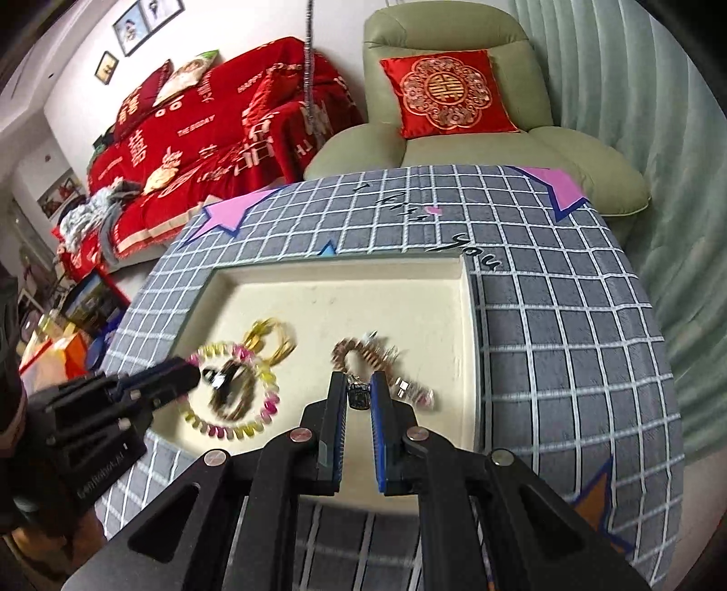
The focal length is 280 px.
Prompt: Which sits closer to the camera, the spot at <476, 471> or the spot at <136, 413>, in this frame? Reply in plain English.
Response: Between the spot at <476, 471> and the spot at <136, 413>, the one that comes first in depth is the spot at <476, 471>.

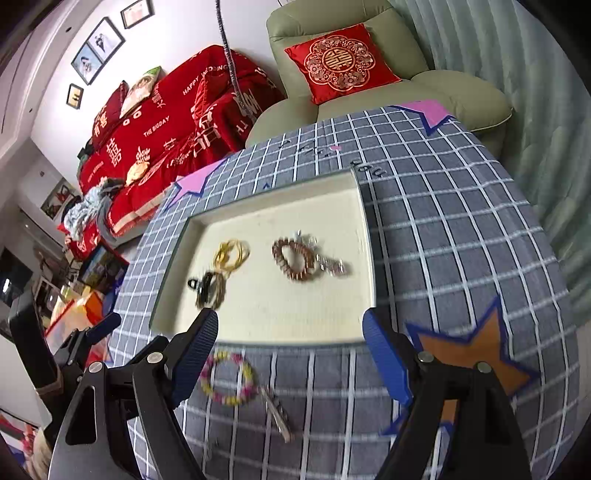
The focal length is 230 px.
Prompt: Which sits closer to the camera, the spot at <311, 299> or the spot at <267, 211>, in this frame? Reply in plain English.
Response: Between the spot at <311, 299> and the spot at <267, 211>, the one that comes first in depth is the spot at <311, 299>.

